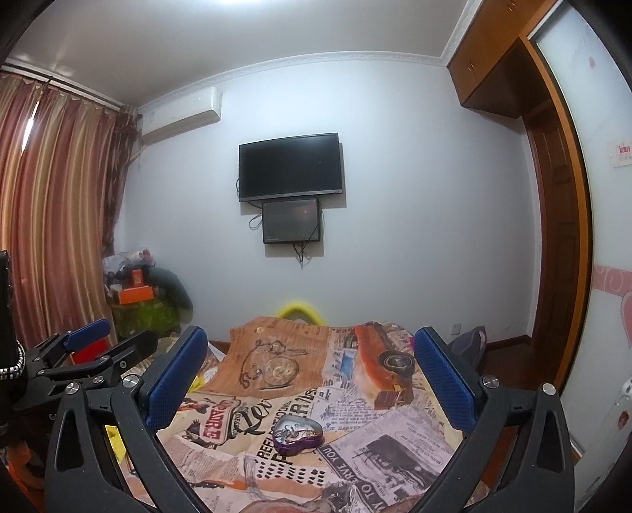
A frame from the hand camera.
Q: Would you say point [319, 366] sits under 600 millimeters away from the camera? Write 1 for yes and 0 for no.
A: 0
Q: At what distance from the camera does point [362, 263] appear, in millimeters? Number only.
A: 1623
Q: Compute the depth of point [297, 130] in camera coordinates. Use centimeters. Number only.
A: 159.2
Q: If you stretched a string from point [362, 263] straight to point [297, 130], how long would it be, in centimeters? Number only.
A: 105.8
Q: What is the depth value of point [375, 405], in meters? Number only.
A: 0.494
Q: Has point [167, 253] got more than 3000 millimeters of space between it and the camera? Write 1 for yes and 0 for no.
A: 0
